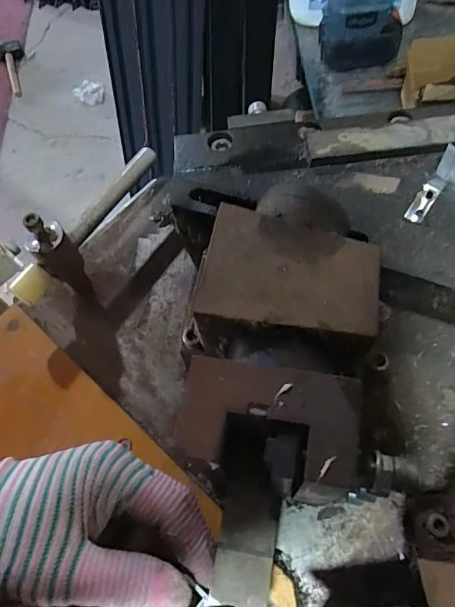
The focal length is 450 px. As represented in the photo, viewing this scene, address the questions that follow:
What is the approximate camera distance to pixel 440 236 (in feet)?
1.073

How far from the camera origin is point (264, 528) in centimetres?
23.7

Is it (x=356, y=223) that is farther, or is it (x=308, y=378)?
(x=356, y=223)

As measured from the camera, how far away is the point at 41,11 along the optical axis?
227.8 centimetres

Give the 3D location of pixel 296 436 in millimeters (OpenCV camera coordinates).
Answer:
(31, 60, 201)

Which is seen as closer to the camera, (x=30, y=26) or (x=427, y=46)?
(x=427, y=46)

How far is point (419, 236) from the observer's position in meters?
0.328

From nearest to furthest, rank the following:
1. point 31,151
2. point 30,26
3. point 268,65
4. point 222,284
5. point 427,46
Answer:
point 222,284, point 427,46, point 268,65, point 31,151, point 30,26

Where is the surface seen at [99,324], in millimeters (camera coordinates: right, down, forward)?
(-106, 17, 371)

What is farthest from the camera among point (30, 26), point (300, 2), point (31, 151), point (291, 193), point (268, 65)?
point (30, 26)

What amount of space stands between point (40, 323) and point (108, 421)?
10.6 centimetres

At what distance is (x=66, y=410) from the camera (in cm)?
33.3

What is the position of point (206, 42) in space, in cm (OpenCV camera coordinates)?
(-5.8, -72.5, 124.6)

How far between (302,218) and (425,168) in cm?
13.6

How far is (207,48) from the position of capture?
126.8 cm

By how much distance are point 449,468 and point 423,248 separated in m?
0.152

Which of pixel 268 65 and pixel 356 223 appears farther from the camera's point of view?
pixel 268 65

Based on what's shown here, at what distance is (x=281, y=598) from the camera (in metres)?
0.269

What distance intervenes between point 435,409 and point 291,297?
0.146 meters

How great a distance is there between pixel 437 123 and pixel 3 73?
7.271ft

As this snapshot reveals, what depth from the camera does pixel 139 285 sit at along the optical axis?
383mm

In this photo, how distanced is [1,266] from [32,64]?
6.717 ft

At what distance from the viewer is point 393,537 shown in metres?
0.283
